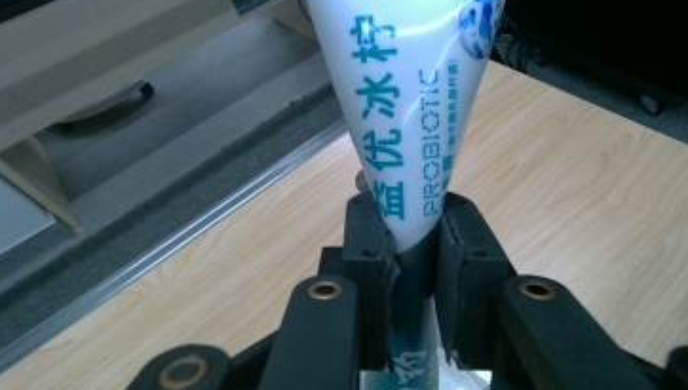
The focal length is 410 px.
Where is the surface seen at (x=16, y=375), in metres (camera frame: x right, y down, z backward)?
(-0.301, 0.166, -0.391)

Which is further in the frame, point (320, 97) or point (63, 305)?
point (320, 97)

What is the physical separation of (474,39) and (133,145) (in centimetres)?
175.7

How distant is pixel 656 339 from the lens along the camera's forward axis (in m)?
0.300

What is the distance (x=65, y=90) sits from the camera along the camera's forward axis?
3.878 feet

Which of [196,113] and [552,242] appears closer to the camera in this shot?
[552,242]

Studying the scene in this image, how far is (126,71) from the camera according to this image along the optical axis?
4.103ft

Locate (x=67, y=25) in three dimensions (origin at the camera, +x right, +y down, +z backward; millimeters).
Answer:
(-713, -437, -1104)

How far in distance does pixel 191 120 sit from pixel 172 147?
14.6 centimetres

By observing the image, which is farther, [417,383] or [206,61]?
[206,61]

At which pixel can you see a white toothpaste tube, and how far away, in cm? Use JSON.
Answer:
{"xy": [409, 96], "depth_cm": 7.5}

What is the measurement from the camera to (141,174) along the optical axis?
4.930 feet

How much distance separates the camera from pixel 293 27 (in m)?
1.940

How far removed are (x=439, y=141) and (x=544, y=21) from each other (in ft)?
4.886

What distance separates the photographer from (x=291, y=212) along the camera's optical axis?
45.0 centimetres

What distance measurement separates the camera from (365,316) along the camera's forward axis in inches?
3.09

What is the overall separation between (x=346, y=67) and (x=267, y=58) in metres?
1.875

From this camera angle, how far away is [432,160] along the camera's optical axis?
0.081m
